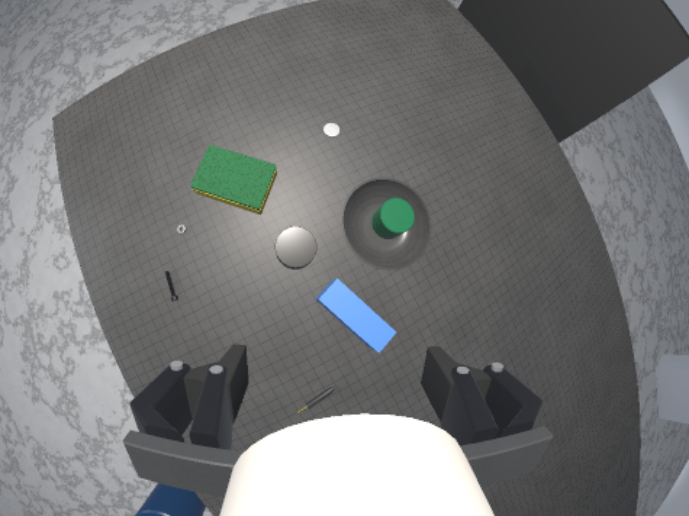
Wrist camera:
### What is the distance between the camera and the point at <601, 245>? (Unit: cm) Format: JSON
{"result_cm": 47}

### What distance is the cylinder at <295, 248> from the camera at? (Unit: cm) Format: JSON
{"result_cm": 34}

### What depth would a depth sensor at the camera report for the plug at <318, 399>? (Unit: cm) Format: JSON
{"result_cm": 35}

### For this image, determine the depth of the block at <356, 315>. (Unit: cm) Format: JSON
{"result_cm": 33}

